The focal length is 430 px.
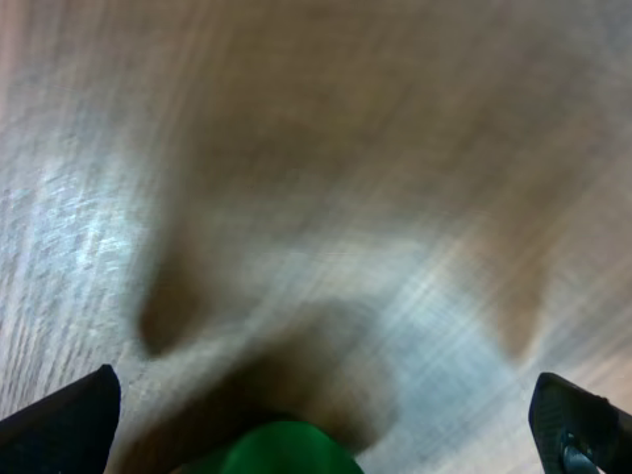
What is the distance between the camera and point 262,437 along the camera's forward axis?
0.366ft

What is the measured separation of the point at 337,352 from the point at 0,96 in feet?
0.279

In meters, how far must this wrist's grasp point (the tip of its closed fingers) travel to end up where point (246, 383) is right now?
0.025

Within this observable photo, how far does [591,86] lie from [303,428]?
0.335 ft

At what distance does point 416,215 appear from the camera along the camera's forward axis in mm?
83

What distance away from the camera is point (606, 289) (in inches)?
3.54

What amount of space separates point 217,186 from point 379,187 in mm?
31

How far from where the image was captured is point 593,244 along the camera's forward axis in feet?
0.277

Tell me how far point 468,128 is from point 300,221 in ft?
0.117

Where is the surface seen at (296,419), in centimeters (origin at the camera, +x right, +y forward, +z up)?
(-0.5, 11.6, -5.0)

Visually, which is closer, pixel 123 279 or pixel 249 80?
pixel 249 80

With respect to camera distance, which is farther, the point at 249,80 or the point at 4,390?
the point at 4,390

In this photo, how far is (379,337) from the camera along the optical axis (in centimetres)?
10.0

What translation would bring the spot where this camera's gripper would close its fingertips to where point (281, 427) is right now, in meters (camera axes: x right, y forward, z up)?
(-0.011, 0.019, -0.016)

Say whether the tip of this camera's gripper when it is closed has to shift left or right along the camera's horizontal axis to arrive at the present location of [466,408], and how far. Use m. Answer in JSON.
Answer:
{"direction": "right", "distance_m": 0.038}

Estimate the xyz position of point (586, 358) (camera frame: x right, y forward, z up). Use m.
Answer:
(0.065, 0.100, -0.029)

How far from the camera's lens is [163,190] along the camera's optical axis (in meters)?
0.084

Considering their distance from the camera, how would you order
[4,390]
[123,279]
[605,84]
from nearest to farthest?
[605,84]
[123,279]
[4,390]

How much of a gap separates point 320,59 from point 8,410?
0.127 metres

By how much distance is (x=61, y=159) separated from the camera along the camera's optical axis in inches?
3.21

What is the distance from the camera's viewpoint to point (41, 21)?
0.069 m

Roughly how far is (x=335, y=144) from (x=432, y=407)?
0.248ft

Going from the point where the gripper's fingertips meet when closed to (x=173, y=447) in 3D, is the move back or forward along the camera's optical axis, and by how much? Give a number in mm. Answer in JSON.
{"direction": "forward", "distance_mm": 31}

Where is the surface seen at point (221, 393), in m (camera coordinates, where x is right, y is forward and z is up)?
(-0.025, 0.113, -0.041)

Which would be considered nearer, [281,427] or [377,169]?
[377,169]

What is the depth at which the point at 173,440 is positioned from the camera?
12.4 centimetres

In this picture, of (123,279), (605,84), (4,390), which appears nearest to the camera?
(605,84)
